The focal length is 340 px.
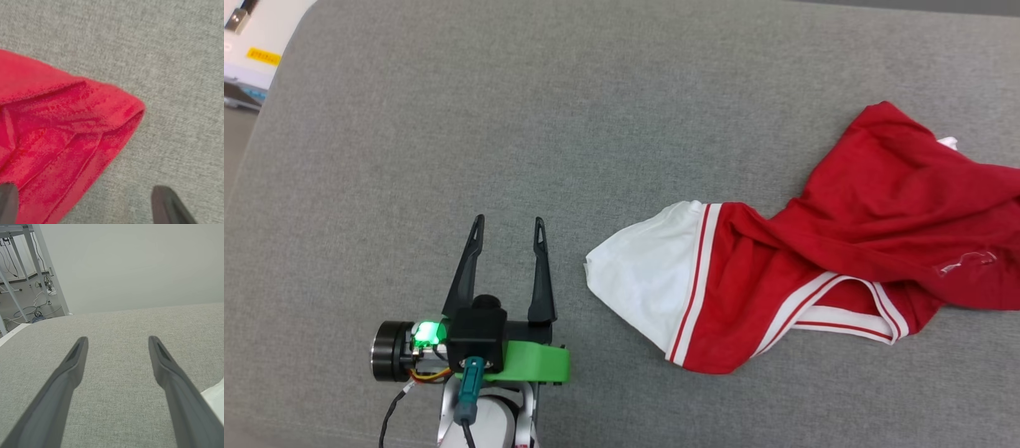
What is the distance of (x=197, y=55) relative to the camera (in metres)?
0.172

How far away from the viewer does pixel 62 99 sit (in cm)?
14.6

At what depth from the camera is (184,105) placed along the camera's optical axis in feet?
0.548

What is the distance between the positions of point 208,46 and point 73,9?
0.066m

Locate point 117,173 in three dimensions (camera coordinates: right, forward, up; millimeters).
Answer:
(3, 157, -29)

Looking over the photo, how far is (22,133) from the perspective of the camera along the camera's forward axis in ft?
0.489

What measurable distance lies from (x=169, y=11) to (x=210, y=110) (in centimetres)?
5.2

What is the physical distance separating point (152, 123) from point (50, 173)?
0.175 feet

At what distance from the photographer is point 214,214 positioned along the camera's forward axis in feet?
0.529

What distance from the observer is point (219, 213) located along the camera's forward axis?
162 millimetres

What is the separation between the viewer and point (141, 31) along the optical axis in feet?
0.557

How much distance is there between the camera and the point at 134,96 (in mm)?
164

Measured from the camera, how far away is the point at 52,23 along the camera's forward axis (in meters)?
0.165

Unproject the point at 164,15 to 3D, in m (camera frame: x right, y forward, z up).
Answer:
(0.024, 0.173, 0.045)

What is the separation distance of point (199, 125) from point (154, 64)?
36 millimetres

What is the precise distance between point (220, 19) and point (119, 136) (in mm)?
77

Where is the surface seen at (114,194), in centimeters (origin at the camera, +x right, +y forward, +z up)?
(0.1, 15.6, -3.9)
